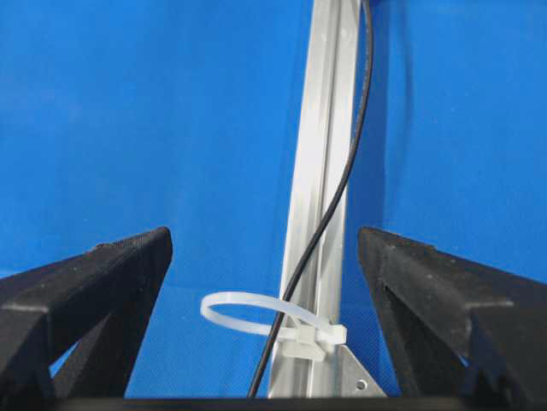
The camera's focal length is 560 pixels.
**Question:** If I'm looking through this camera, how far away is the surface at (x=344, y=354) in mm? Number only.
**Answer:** 255

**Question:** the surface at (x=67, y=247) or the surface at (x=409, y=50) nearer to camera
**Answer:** surface at (x=67, y=247)

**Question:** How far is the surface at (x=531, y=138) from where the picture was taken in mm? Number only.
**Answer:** 332

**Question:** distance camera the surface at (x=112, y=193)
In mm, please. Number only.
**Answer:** 325

